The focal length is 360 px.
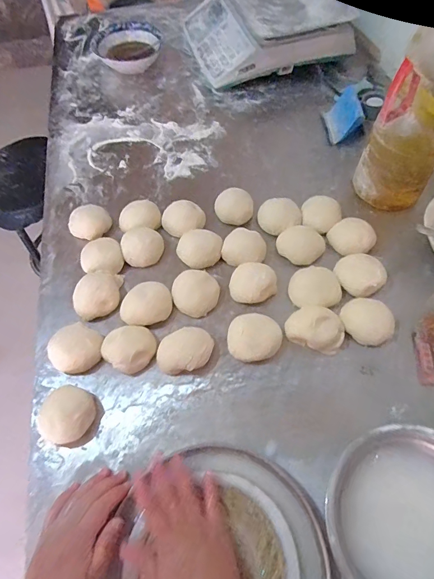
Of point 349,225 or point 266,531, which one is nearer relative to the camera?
point 266,531

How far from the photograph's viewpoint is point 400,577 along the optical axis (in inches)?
14.37

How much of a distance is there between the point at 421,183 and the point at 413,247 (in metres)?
0.108

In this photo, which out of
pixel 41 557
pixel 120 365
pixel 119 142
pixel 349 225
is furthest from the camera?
pixel 119 142

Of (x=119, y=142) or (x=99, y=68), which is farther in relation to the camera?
(x=99, y=68)

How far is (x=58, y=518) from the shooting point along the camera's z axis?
40.7 centimetres

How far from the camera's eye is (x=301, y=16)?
32.58 inches

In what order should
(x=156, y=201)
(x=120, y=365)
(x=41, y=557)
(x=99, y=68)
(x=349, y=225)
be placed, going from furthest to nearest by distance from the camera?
1. (x=99, y=68)
2. (x=156, y=201)
3. (x=349, y=225)
4. (x=120, y=365)
5. (x=41, y=557)

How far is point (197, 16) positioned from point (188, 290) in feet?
2.745

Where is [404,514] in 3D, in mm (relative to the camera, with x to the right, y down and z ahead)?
(200, 240, 389)

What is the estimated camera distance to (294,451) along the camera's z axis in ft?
1.537

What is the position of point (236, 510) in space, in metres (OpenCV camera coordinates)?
(0.023, 0.258, 0.425)

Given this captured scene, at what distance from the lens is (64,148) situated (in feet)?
2.540

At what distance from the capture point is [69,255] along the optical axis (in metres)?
0.635

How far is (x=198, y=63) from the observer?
90.4cm

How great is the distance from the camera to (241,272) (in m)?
0.569

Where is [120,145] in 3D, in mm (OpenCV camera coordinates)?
(-206, -309, 778)

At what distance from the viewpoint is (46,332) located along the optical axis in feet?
1.870

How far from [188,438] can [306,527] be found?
170mm

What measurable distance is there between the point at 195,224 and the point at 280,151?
0.812ft

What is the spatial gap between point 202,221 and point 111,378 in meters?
0.303

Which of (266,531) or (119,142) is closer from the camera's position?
(266,531)

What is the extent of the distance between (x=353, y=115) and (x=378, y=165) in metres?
0.190
